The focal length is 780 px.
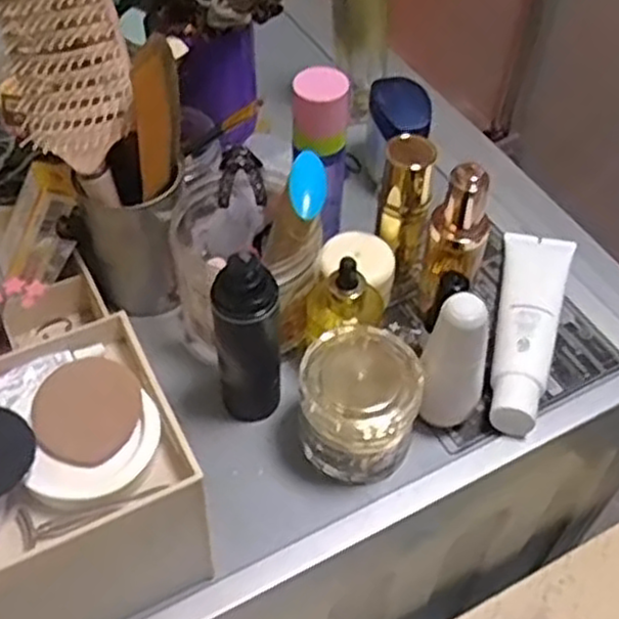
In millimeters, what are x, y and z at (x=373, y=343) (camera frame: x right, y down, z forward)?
(39, 20, 476)

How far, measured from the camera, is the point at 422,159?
525mm

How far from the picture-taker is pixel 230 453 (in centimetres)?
50.9

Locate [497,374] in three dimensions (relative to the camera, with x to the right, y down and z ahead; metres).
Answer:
(0.123, 0.043, 0.519)

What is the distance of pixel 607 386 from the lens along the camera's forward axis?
0.546 metres

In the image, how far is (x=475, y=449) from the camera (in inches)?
19.96

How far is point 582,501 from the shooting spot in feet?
2.469

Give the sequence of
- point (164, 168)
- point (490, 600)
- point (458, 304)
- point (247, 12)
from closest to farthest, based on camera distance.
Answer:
point (458, 304) < point (164, 168) < point (247, 12) < point (490, 600)

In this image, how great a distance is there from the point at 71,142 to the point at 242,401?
0.631ft

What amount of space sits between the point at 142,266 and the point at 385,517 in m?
0.229

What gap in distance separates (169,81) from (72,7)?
0.068m

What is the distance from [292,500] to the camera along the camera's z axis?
1.600 feet

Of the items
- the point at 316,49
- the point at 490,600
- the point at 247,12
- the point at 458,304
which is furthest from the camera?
the point at 316,49

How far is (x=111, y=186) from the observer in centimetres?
49.5

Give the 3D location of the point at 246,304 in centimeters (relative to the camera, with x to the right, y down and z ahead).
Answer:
(-3.6, -0.3, 43.9)

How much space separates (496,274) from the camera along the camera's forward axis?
60.5cm

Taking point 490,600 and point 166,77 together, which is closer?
point 166,77

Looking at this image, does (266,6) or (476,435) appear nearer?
(476,435)

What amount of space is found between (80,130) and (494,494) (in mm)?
423

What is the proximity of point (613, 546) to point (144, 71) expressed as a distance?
1.840ft

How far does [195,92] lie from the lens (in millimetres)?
626

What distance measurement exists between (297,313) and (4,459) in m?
0.220

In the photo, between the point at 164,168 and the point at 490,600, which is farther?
the point at 490,600
